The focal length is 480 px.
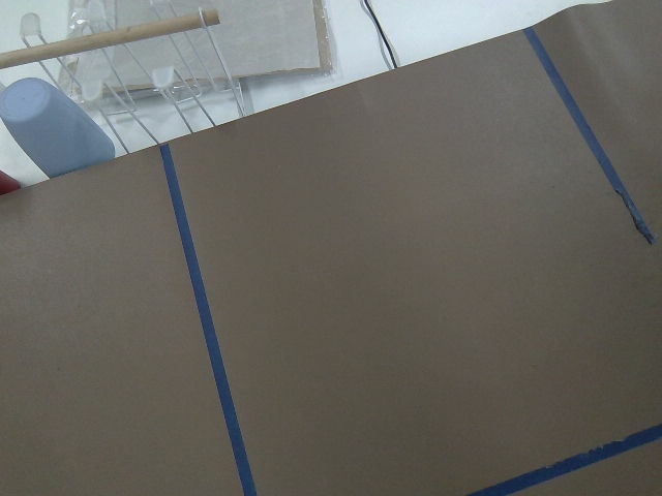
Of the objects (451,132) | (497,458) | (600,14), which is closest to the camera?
(497,458)

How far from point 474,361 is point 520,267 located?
96 mm

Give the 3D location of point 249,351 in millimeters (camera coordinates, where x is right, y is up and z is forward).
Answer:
(-72, -90, 427)

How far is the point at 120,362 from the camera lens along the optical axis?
0.431 metres

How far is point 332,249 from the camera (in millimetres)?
451

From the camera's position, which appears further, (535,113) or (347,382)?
(535,113)

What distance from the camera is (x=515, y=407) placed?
401mm

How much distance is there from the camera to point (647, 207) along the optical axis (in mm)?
446

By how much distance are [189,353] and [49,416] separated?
13.2 centimetres

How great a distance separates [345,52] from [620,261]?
415mm

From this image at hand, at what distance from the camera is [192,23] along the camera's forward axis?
441 millimetres

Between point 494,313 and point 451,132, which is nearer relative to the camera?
point 494,313

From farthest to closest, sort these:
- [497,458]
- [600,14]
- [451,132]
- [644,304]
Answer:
[600,14] → [451,132] → [644,304] → [497,458]

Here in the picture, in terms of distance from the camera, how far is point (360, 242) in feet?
1.482

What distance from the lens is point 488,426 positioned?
1.307 ft

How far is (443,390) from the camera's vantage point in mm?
409

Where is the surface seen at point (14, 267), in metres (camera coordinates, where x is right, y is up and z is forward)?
(-0.306, -0.016, 0.464)

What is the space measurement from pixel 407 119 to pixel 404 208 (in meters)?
0.097

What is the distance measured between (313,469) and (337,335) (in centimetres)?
11.2

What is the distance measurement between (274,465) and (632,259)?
0.362 meters

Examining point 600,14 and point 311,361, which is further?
point 600,14

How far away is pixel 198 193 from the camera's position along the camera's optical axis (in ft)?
1.560

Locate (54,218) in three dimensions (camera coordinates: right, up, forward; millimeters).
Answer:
(-275, 32, 476)
